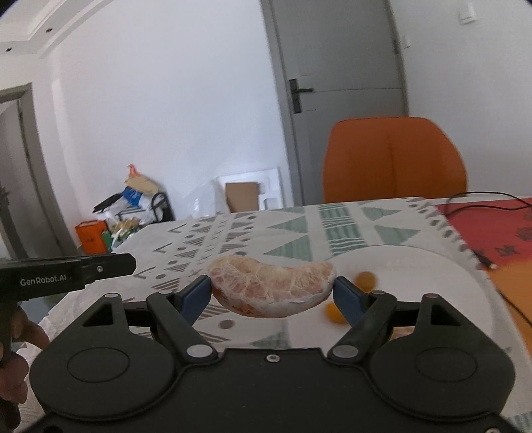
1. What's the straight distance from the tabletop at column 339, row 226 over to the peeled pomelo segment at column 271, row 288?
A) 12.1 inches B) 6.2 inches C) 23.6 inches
A
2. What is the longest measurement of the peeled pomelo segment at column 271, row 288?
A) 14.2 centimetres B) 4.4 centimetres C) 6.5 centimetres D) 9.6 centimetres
C
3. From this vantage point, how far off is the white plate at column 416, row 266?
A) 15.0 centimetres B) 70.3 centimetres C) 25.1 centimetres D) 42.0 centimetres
C
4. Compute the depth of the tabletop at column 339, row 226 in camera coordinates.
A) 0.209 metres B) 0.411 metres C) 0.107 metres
B
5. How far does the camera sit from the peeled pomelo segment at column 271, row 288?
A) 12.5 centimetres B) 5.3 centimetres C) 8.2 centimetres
A
